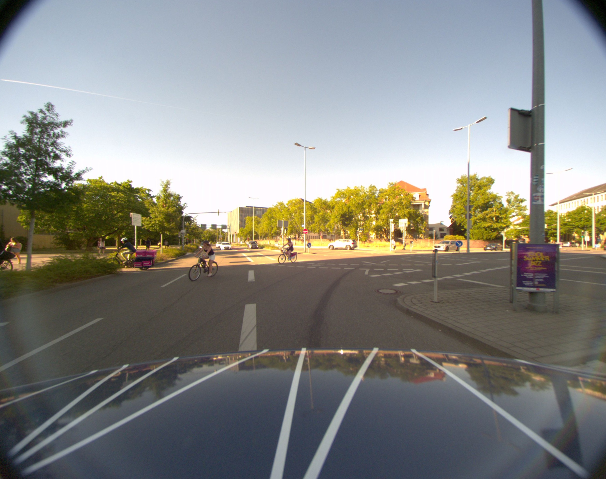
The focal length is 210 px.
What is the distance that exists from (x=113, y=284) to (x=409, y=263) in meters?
15.2

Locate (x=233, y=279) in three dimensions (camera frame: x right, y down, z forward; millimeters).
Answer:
(-3004, 1610, 9075)

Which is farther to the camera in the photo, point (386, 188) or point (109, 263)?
point (386, 188)

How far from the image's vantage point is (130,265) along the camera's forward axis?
11798mm

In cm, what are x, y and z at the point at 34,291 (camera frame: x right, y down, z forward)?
(-825, 150, 652)

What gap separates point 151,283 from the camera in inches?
344

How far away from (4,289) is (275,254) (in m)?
19.6

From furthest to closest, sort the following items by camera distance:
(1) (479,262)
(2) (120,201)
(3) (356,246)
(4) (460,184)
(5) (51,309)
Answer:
(4) (460,184) → (3) (356,246) → (2) (120,201) → (1) (479,262) → (5) (51,309)

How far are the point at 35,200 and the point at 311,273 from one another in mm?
9852

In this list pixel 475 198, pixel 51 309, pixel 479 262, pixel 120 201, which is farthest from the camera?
pixel 475 198

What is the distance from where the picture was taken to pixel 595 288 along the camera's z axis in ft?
22.0

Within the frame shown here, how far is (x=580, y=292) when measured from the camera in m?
6.26

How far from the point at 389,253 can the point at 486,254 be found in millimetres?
8675

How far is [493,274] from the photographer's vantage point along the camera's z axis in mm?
9319

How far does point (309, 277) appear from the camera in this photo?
9238mm

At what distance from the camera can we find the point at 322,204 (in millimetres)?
71388

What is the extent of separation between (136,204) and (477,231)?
75.2m

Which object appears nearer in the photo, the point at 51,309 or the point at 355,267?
the point at 51,309

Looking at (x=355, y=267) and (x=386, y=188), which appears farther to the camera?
(x=386, y=188)

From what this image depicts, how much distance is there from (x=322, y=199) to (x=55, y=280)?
67.5 metres

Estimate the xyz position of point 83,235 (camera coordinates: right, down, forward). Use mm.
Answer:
(-20910, -591, 20180)

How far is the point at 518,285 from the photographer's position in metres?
3.88

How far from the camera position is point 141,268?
11761 mm
